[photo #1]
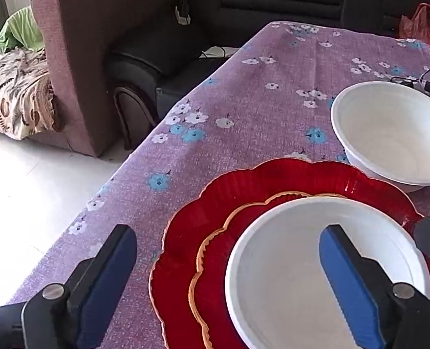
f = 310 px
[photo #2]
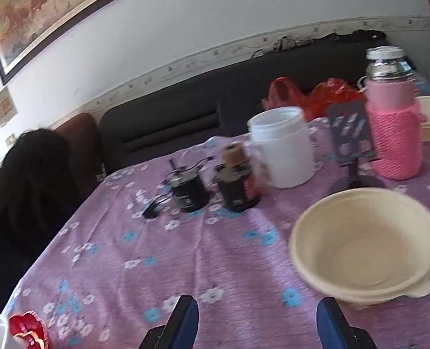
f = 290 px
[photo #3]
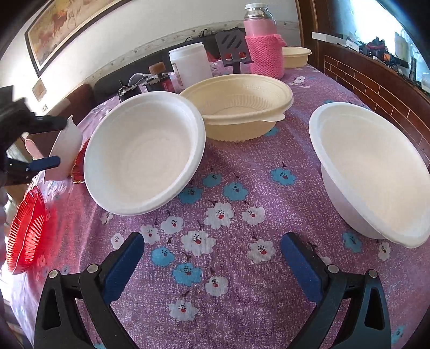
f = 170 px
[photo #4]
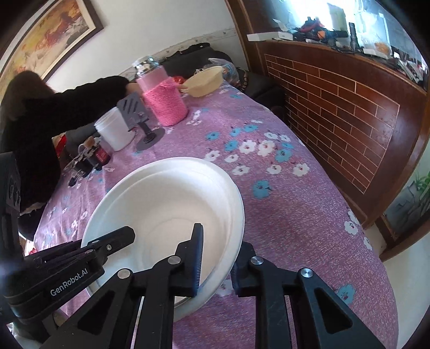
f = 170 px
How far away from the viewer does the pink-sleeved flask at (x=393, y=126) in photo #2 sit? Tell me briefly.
The depth is 12.4 in.
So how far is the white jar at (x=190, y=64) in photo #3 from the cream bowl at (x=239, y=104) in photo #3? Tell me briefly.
That's roughly 7.0 in.
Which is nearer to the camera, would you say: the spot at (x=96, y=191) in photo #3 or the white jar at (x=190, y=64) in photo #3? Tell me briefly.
That's the spot at (x=96, y=191) in photo #3.
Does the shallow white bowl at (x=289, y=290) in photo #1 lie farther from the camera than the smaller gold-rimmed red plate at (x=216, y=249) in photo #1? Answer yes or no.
No
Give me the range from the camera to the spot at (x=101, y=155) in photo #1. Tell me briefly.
Estimated at 60.6 in.
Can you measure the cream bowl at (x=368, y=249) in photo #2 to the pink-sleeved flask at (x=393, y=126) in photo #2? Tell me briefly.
About 6.6 in apart.
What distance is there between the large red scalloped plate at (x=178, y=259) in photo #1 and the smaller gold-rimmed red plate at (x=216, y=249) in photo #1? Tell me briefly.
Roughly 1.2 in in a straight line.
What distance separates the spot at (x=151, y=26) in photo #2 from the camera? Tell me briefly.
Roughly 63.2 in from the viewpoint.
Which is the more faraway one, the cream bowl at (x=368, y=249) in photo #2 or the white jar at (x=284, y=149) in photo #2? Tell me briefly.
I'd go with the white jar.
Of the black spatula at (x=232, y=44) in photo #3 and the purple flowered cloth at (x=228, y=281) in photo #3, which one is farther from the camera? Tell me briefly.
The black spatula is further.
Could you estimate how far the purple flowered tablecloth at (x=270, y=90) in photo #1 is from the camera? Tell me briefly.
Maybe 16.5 in.
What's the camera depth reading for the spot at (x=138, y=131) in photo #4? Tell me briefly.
Depth: 17.3 in.
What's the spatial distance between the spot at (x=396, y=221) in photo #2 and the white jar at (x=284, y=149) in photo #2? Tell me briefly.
That's roughly 7.5 in.
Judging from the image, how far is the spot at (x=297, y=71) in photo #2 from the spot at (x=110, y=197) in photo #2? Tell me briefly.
They're about 43.7 in apart.
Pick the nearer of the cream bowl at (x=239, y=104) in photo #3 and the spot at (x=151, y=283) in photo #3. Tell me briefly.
The spot at (x=151, y=283) in photo #3 is closest.
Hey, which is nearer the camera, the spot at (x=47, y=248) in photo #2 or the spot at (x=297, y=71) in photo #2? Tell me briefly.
That would be the spot at (x=47, y=248) in photo #2.
